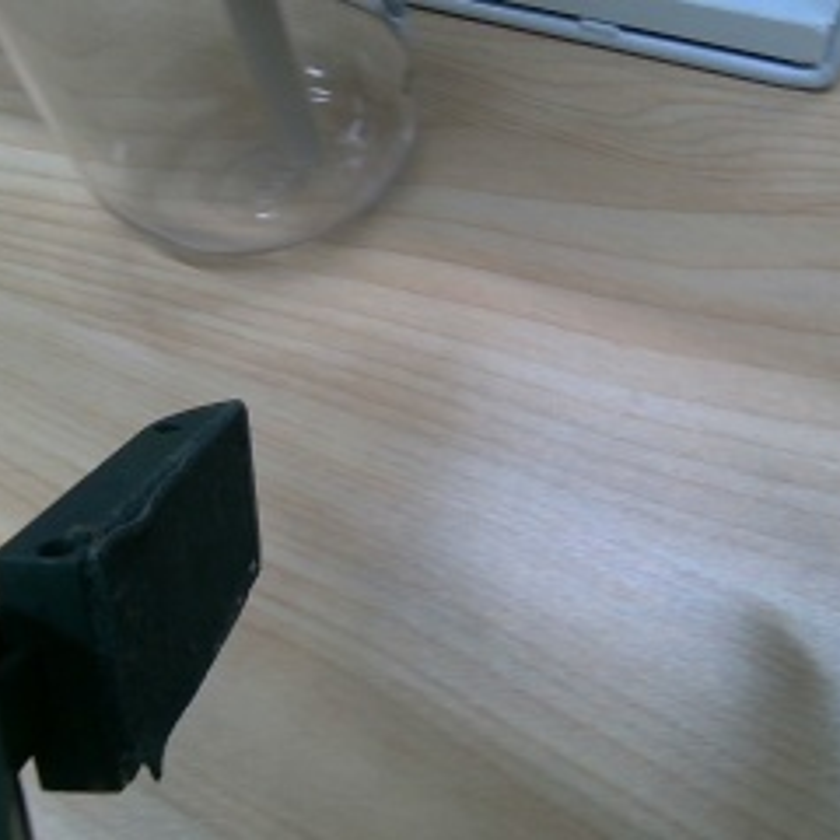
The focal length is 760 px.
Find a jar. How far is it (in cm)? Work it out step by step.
Position in the image: (215, 120)
Opposite edges: (50, 129), (414, 129)
Apparent span = 414 − 50 = 364 px
Physical span ≈ 9.2 cm
Depth = focal length × physical span / apparent span = 760 × 9.2 / 364 = 19.2 cm
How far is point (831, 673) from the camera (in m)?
0.107
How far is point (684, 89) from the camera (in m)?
0.185
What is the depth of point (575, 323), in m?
0.145
